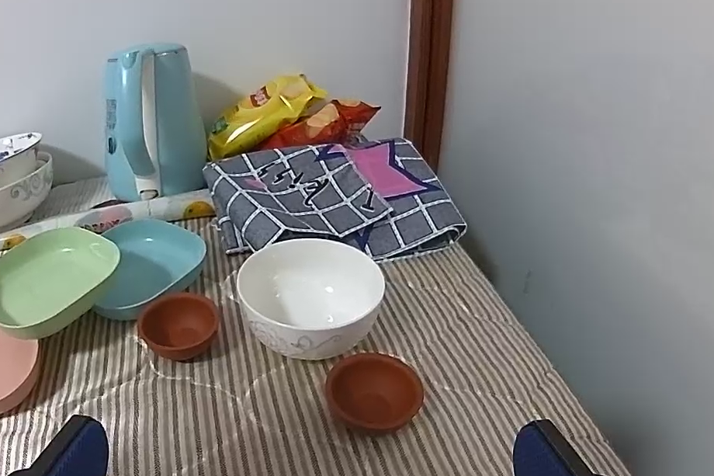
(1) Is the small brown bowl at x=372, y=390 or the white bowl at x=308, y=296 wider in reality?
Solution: The white bowl
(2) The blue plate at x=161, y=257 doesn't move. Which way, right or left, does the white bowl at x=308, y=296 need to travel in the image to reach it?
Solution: Left
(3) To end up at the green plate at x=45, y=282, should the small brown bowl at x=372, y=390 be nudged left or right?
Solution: Left
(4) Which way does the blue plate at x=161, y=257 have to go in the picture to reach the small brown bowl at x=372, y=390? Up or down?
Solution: Down
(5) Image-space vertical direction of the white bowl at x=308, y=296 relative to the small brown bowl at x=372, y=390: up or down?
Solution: Up
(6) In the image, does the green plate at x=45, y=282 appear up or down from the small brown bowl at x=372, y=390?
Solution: Up
